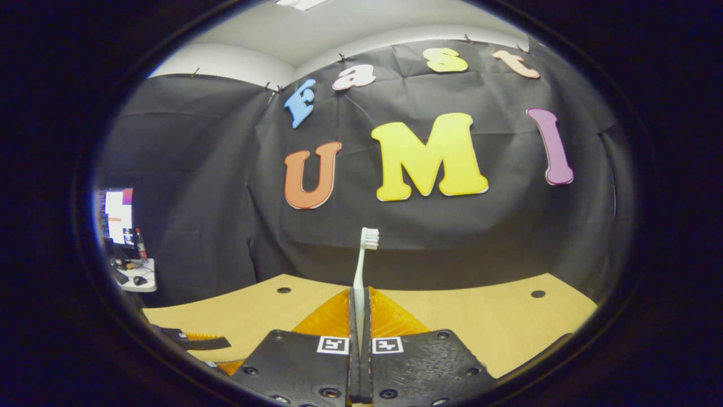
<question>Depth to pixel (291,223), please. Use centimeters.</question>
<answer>approximately 86.8 cm</answer>
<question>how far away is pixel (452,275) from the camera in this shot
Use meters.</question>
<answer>approximately 0.527 m</answer>
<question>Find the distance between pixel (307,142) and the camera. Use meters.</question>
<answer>approximately 0.901 m</answer>
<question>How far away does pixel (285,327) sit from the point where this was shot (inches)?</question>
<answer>approximately 13.8 in</answer>
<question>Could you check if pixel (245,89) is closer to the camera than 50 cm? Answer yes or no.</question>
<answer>no</answer>
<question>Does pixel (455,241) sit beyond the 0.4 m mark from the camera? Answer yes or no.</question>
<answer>yes</answer>
